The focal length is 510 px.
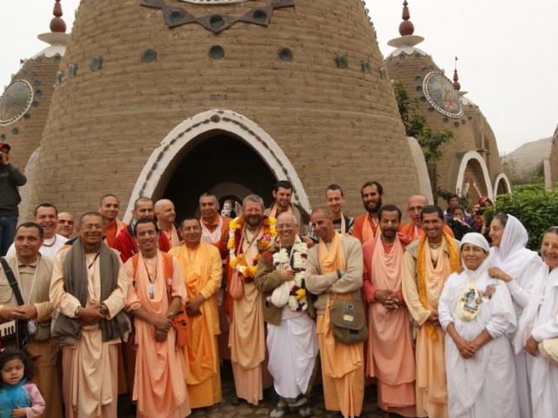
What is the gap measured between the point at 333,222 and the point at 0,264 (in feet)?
9.30

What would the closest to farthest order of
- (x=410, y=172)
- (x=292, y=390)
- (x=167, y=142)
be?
(x=292, y=390) → (x=167, y=142) → (x=410, y=172)

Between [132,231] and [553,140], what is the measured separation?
19544 mm

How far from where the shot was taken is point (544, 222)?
6.33 metres

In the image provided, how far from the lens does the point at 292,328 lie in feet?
15.3

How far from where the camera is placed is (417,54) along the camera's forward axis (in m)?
21.9

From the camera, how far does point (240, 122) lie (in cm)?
797

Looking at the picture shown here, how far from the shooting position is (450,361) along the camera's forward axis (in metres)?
4.00

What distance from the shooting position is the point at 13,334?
13.5ft

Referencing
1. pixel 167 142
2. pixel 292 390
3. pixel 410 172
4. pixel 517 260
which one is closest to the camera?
pixel 517 260

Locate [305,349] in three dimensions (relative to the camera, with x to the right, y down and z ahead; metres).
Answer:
(0.25, 1.29, 4.68)

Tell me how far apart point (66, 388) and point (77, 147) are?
5.17 m

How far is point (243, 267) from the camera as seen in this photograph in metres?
4.85

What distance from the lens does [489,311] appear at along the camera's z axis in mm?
3766

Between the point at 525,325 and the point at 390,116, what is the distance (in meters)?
6.31

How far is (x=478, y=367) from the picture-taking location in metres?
3.81

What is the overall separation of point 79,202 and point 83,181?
1.15 feet

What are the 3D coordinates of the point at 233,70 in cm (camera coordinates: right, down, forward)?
(-72, -223, 812)

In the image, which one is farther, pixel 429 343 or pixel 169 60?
pixel 169 60

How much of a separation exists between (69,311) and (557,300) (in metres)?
3.60

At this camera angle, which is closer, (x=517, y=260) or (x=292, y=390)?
(x=517, y=260)

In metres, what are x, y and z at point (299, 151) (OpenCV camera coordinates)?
(0.34, -0.94, 8.11)

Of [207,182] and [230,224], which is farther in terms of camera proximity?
[207,182]
